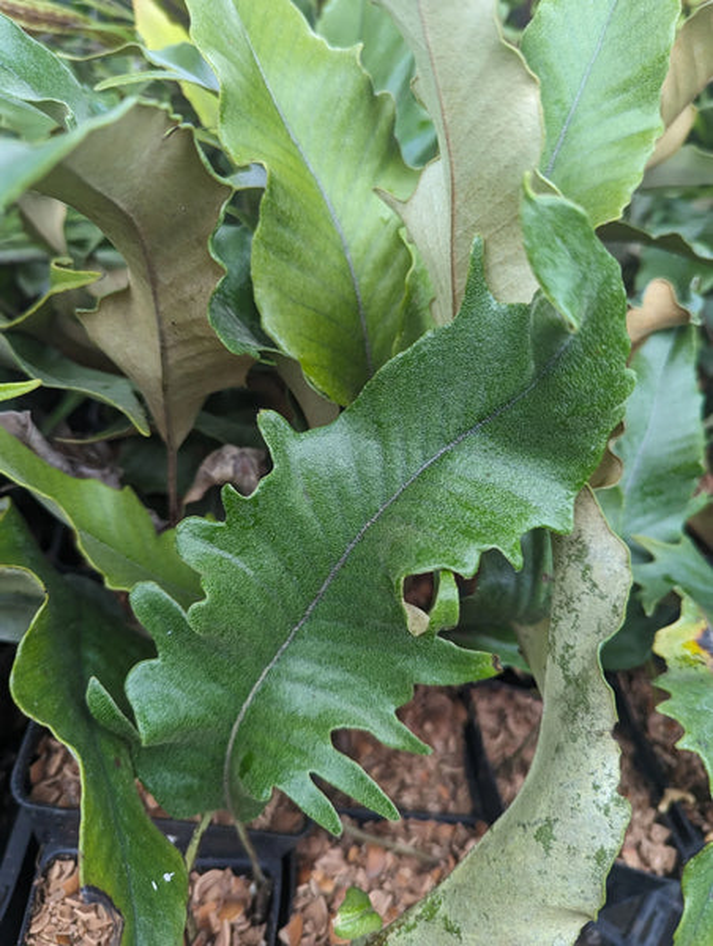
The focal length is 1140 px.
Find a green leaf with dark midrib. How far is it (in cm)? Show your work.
Location: (369, 536)
Opposite edges: (161, 801), (611, 262)
Size in the image = √((611 − 161)² + (801 − 262)²) = 702 px
Real size ≈ 18.0 cm
Distance from the camera = focal length × real size ÷ size in the image = 1140 × 18.0 ÷ 702 = 29.2 cm
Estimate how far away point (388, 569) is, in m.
0.287
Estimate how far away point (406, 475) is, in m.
0.288
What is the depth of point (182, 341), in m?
0.326
